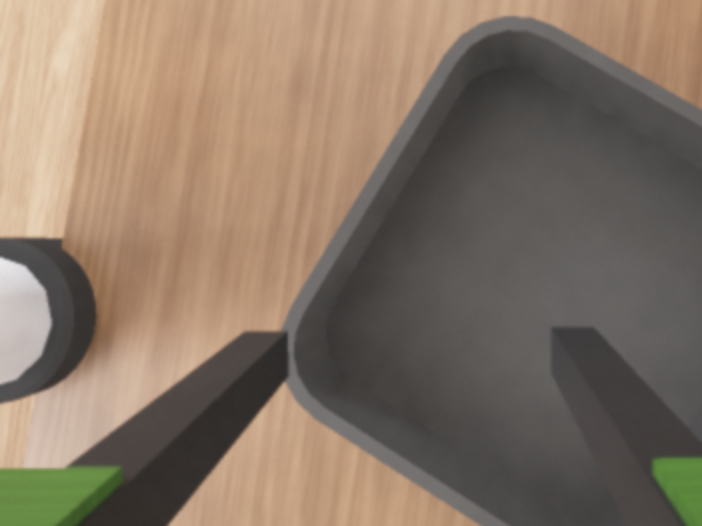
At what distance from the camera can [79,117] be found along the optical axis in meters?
1.197

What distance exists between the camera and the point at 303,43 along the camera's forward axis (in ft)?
1.024

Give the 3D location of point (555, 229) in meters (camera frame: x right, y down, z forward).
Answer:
(0.111, -0.018, 0.278)

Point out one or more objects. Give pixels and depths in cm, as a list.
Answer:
- bin (541, 247): 28.0 cm

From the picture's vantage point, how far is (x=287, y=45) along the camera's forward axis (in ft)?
1.031

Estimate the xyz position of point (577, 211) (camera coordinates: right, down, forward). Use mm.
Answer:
(123, -28, 275)

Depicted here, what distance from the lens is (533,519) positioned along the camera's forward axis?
0.848ft

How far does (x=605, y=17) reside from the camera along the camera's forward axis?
0.886 ft

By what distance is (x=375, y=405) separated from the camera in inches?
11.47

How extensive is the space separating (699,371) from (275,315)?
23.3 cm

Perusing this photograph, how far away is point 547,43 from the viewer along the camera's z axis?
23.3 centimetres

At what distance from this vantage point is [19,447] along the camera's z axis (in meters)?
1.243
